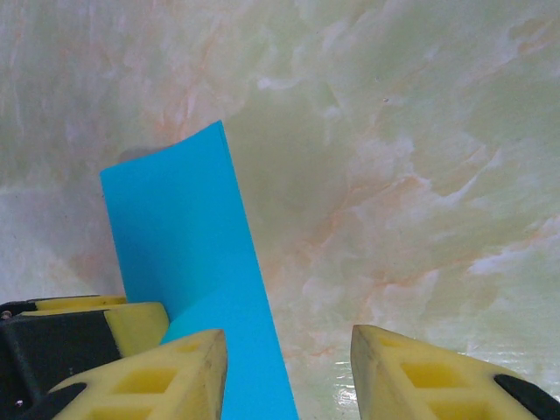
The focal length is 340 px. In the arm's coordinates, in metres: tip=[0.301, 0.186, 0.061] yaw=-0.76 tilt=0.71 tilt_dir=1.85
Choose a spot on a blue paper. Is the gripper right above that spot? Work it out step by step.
Blue paper: pixel (181, 235)
Spot straight below the gripper: (363, 292)
Offset right in the picture: about -0.101 m
Offset up in the picture: about 0.015 m
Picture right, in the arm's axes = (cos(yaw), sin(yaw)) = (cos(-0.76), sin(-0.76)) = (0.725, -0.689)
Picture up, in the arm's axes = (-sin(yaw), cos(yaw)) = (0.689, 0.725)
Move = offset right * picture right + offset up * picture up = -0.101 * (0.725, -0.689) + 0.015 * (0.689, 0.725) = (-0.063, 0.080) m
Goal = tip + move = (0.301, 0.186) + (-0.063, 0.080) = (0.238, 0.266) m
Distance to move = sqrt((-0.063)^2 + 0.080^2) = 0.102 m
Lined up (within 0.02 m)? 0.102 >= 0.02, so no
